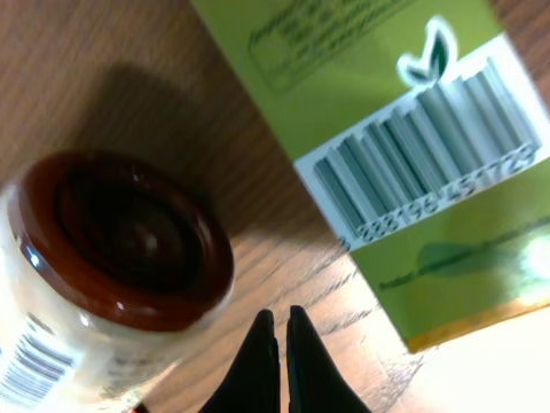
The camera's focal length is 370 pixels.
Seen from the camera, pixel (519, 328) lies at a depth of 117 mm.
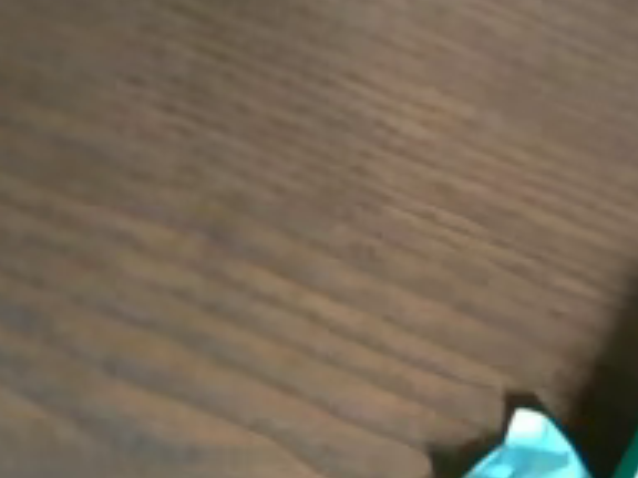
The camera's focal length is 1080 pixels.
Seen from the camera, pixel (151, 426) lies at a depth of 317 mm.
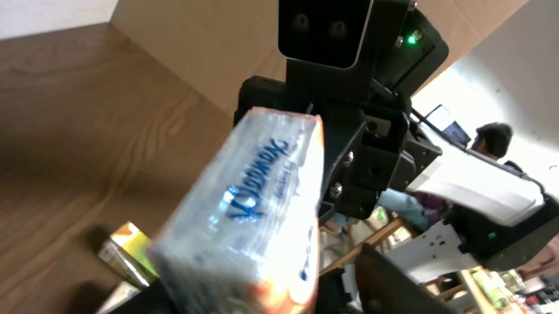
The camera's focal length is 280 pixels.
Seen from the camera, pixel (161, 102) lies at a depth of 750 mm.
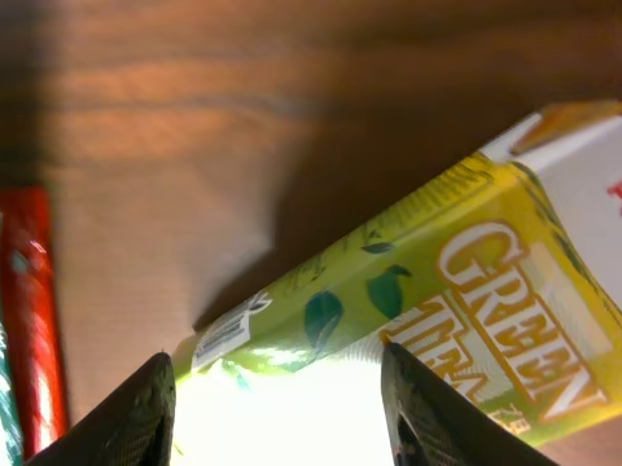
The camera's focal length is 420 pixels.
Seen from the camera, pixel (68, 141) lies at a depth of 141 mm.
